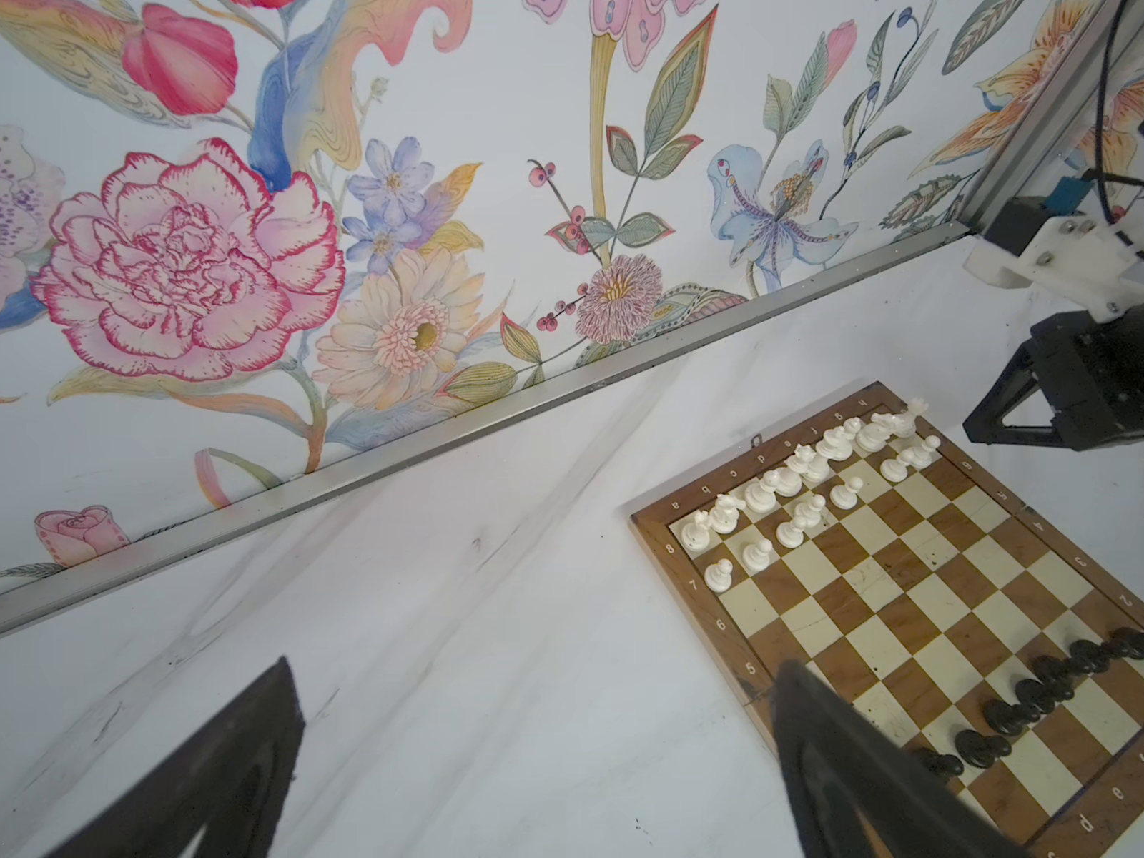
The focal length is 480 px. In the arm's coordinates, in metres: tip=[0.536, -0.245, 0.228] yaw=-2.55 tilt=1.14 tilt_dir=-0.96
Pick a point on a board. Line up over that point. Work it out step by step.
Board: at (936, 585)
Going straight down, the gripper lands at: (547, 783)
Error right in the image ≈ 0.242 m
Error up in the image ≈ 0.089 m
Image right, in the arm's axes = (cos(yaw), sin(yaw)) = (cos(-2.55), sin(-2.55)) = (-0.830, -0.558)
Image up, in the arm's axes = (-sin(yaw), cos(yaw)) = (0.558, -0.830)
Move = error right × image right + error up × image up = 0.242 × (-0.830, -0.558) + 0.089 × (0.558, -0.830) = (-0.151, -0.209) m
Target = tip + move = (0.536, -0.245) + (-0.151, -0.209) = (0.385, -0.454) m
Length of the move = √((-0.151)² + (-0.209)²) = 0.258 m
Lined up already (within 0.02 m)? 0.258 ≥ 0.02, so no
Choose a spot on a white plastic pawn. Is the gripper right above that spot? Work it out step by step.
White plastic pawn: at (759, 549)
Going straight down, the gripper lands at: (547, 783)
Error right in the image ≈ 0.133 m
Error up in the image ≈ 0.106 m
Image right, in the arm's axes = (cos(yaw), sin(yaw)) = (cos(-2.55), sin(-2.55)) = (-0.830, -0.558)
Image up, in the arm's axes = (-sin(yaw), cos(yaw)) = (0.558, -0.830)
Move = error right × image right + error up × image up = 0.133 × (-0.830, -0.558) + 0.106 × (0.558, -0.830) = (-0.051, -0.162) m
Target = tip + move = (0.536, -0.245) + (-0.051, -0.162) = (0.485, -0.407) m
Length of the move = √((-0.051)² + (-0.162)²) = 0.170 m
Lined up (within 0.02 m)? 0.170 ≥ 0.02, so no
